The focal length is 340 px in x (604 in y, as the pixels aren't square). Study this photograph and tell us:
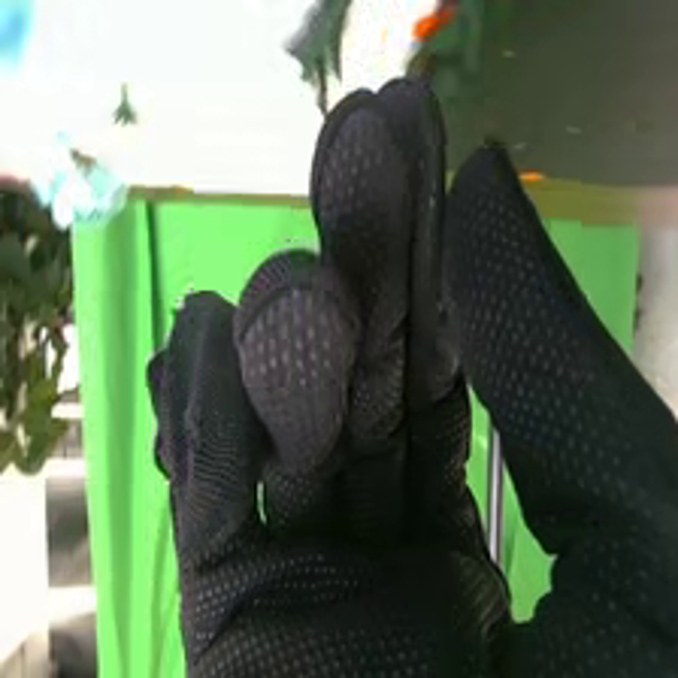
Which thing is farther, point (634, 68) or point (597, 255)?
point (597, 255)

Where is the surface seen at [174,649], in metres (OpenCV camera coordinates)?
(-0.609, 0.637, 1.228)

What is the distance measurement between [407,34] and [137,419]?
1.342 m

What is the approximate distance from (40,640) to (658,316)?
5325 mm

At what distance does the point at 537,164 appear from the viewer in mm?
233

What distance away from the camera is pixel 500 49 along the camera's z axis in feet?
0.423

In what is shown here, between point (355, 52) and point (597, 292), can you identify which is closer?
point (355, 52)

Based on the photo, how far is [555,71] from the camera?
0.139 meters

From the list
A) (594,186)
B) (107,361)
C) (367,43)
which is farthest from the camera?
(107,361)

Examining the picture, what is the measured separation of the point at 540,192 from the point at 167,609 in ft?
4.532

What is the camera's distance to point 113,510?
1.212 meters

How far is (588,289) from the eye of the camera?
48.82 inches

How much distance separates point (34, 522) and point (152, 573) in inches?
103.44

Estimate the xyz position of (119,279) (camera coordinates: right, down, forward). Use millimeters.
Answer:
(-769, -110, 1172)

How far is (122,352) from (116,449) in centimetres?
19.7

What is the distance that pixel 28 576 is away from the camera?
2914mm

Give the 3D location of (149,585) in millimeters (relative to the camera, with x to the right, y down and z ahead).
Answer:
(-703, 512, 1240)

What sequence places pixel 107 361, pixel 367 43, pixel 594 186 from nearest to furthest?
1. pixel 367 43
2. pixel 594 186
3. pixel 107 361

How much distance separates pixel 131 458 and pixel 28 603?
2807 millimetres

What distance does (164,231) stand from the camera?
117.8 cm

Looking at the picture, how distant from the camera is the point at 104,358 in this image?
1.174m

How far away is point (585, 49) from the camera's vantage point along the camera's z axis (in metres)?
0.127

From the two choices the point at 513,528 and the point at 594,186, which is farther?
the point at 513,528
